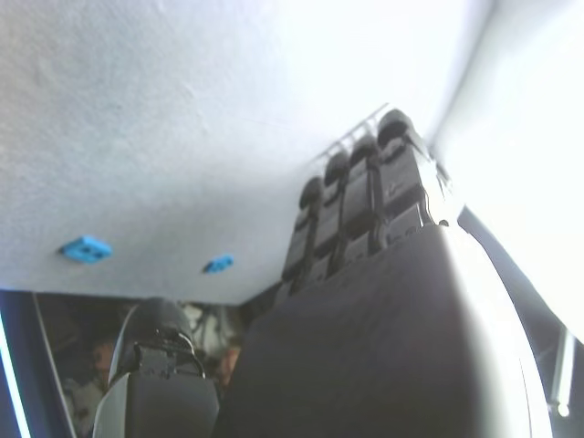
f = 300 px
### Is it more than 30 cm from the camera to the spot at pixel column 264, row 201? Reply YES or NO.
YES

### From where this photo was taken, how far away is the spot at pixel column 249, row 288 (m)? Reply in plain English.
In this image, the depth of the spot at pixel column 249, row 288 is roughly 0.838 m.

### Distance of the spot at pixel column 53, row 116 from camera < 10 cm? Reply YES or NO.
NO

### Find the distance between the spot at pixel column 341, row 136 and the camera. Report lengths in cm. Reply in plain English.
The distance between the lens and the spot at pixel column 341, row 136 is 39.9 cm.

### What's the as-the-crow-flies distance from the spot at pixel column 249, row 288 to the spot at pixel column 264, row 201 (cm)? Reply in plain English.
As the crow flies, the spot at pixel column 249, row 288 to the spot at pixel column 264, row 201 is 45.7 cm.

